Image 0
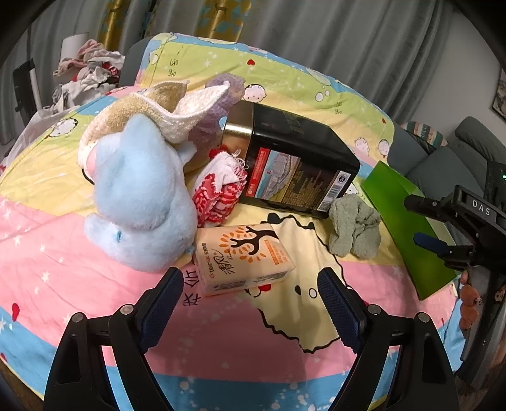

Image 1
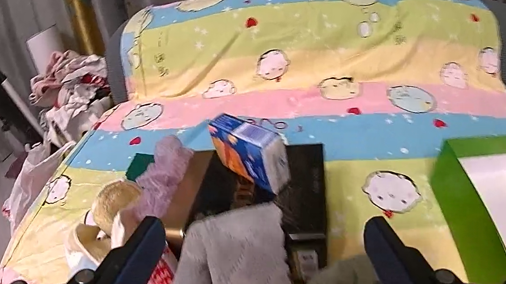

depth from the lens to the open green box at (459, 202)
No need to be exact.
Around 0.25 m.
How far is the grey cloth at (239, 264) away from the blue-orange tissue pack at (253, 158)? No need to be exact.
Somewhere around 0.08 m.
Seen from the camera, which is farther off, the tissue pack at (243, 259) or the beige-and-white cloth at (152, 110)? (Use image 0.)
The more distant is the tissue pack.
